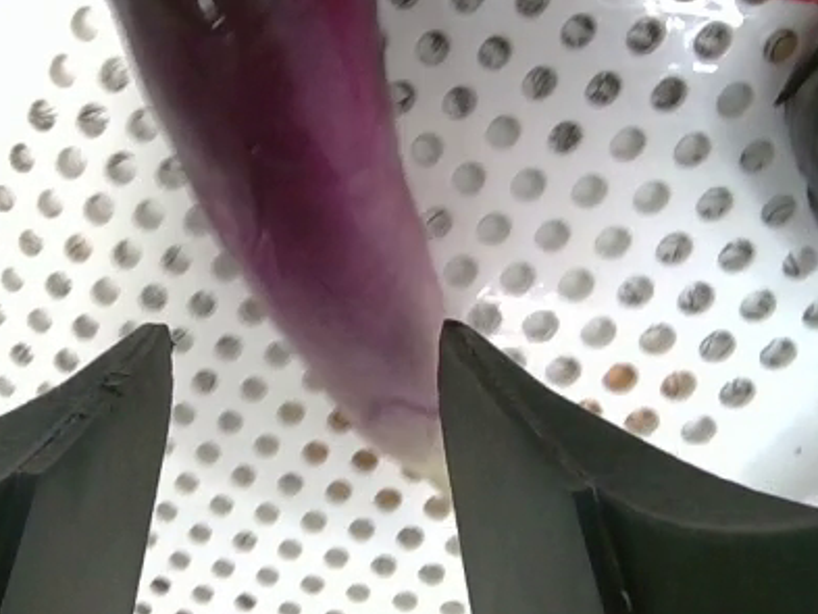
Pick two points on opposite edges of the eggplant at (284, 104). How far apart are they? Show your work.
Physical size: about 3.7 cm
Edges: (165, 129), (385, 83)
Size in pixels = sqrt((385 - 165)^2 + (129 - 83)^2) = 225 px
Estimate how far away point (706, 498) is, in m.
0.070
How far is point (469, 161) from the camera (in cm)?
16.8
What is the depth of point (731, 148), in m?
0.157
